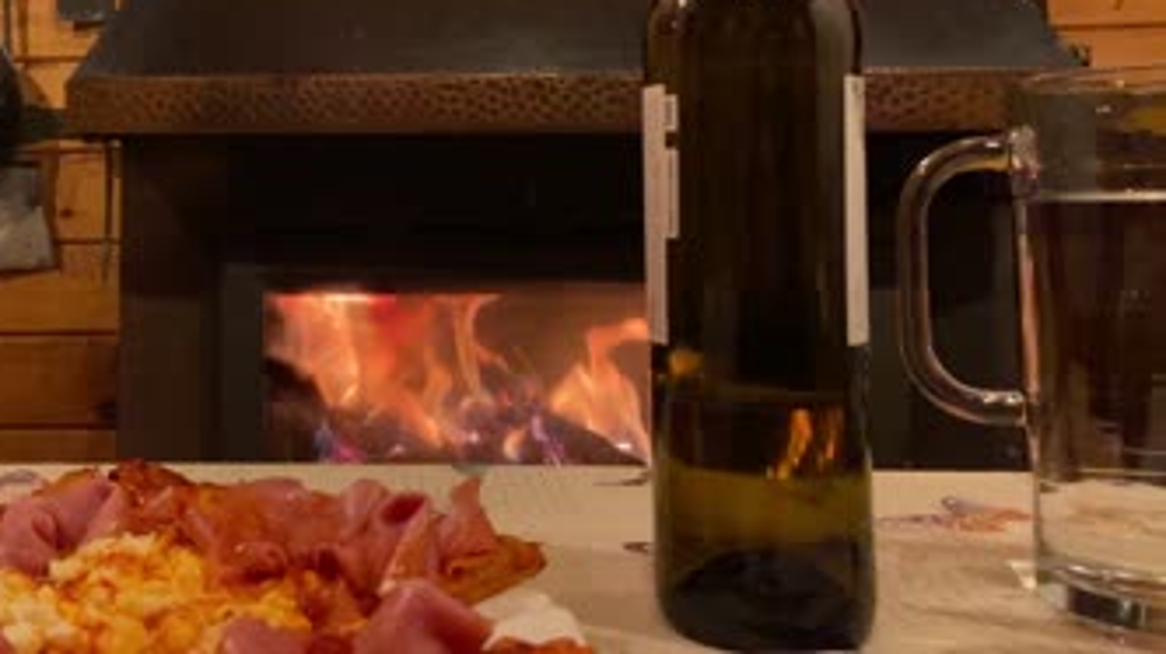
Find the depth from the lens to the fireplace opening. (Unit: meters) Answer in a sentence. From the lens, the fireplace opening is about 2.63 m away.
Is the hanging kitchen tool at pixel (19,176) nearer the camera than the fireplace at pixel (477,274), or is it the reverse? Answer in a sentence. Of the hanging kitchen tool at pixel (19,176) and the fireplace at pixel (477,274), nearest the camera position is the fireplace.
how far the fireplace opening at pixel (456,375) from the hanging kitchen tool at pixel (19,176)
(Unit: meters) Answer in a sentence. The straight-line distance between the fireplace opening at pixel (456,375) and the hanging kitchen tool at pixel (19,176) is 0.81 m.
